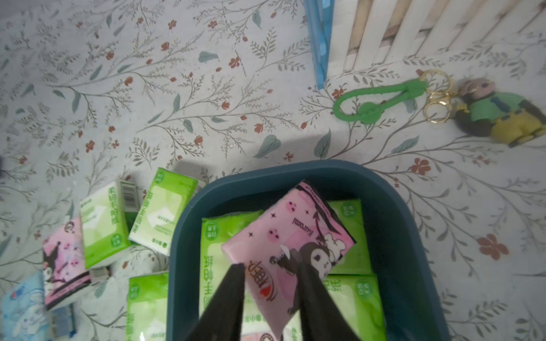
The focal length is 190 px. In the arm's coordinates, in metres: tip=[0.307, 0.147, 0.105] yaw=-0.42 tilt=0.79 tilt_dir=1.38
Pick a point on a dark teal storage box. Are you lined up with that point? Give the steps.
Dark teal storage box: at (251, 191)
Where the gripper would land if lowered vertically: (275, 272)
Offset right in the picture ≈ -0.030 m
Offset up in the picture ≈ 0.050 m
Picture right, in the arm's axes = (cos(yaw), sin(yaw)) = (cos(-0.42), sin(-0.42)) = (0.913, -0.408)
Picture up, in the arm's axes = (-sin(yaw), cos(yaw)) = (0.408, 0.913)
Move = offset right · picture right + offset up · picture up = -0.030 · (0.913, -0.408) + 0.050 · (0.408, 0.913) = (-0.007, 0.058) m
New position = tip + move = (0.307, 0.147) + (-0.007, 0.058) = (0.300, 0.205) m
Distance to move = √((-0.007)² + 0.058²) = 0.058 m
Lined up (within 0.02 m)? 0.058 ≥ 0.02, so no
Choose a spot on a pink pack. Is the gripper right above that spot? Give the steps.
Pink pack: at (300, 230)
Where the gripper would land if lowered vertically: (275, 272)
Offset right in the picture ≈ 0.014 m
Offset up in the picture ≈ 0.020 m
Picture right, in the arm's axes = (cos(yaw), sin(yaw)) = (cos(-0.42), sin(-0.42)) = (0.913, -0.408)
Picture up, in the arm's axes = (-sin(yaw), cos(yaw)) = (0.408, 0.913)
Move = offset right · picture right + offset up · picture up = 0.014 · (0.913, -0.408) + 0.020 · (0.408, 0.913) = (0.021, 0.013) m
New position = tip + move = (0.307, 0.147) + (0.021, 0.013) = (0.328, 0.160) m
Distance to move = √(0.021² + 0.013²) = 0.025 m
Lined up (within 0.02 m)? 0.025 ≥ 0.02, so no
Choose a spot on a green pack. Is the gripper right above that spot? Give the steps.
Green pack: at (148, 288)
Where the gripper would land if lowered vertically: (275, 272)
Offset right in the picture ≈ -0.128 m
Offset up in the picture ≈ -0.027 m
Picture right, in the arm's axes = (cos(yaw), sin(yaw)) = (cos(-0.42), sin(-0.42)) = (0.913, -0.408)
Picture up, in the arm's axes = (-sin(yaw), cos(yaw)) = (0.408, 0.913)
Move = offset right · picture right + offset up · picture up = -0.128 · (0.913, -0.408) + (-0.027) · (0.408, 0.913) = (-0.128, 0.028) m
New position = tip + move = (0.307, 0.147) + (-0.128, 0.028) = (0.179, 0.175) m
Distance to move = √((-0.128)² + 0.028²) = 0.131 m
Lined up (within 0.02 m)? 0.131 ≥ 0.02, so no
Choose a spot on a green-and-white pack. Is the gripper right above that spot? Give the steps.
Green-and-white pack: at (173, 188)
Where the gripper would land if lowered vertically: (275, 272)
Offset right in the picture ≈ -0.118 m
Offset up in the picture ≈ 0.058 m
Picture right, in the arm's axes = (cos(yaw), sin(yaw)) = (cos(-0.42), sin(-0.42)) = (0.913, -0.408)
Picture up, in the arm's axes = (-sin(yaw), cos(yaw)) = (0.408, 0.913)
Move = offset right · picture right + offset up · picture up = -0.118 · (0.913, -0.408) + 0.058 · (0.408, 0.913) = (-0.084, 0.101) m
New position = tip + move = (0.307, 0.147) + (-0.084, 0.101) = (0.223, 0.248) m
Distance to move = √((-0.084)² + 0.101²) = 0.131 m
Lined up (within 0.02 m)? 0.131 ≥ 0.02, so no
